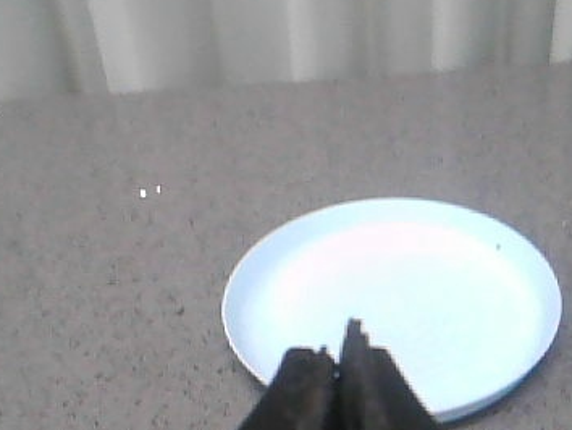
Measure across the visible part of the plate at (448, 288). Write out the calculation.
Real size ≈ 18.4 cm
Edge pixels: (236, 268), (555, 335)
Size in the image = √((555 - 236)² + (335 - 268)²) = 326 px
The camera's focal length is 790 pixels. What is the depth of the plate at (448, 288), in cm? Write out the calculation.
Depth = focal length · real size / size in the image = 790 · 18.4 / 326 = 44.6 cm
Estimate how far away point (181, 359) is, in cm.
43.4
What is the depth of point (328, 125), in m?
0.653
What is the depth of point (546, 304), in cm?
43.0
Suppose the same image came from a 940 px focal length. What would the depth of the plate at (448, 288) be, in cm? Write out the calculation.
Depth = focal length · real size / size in the image = 940 · 18.4 / 326 = 53.1 cm
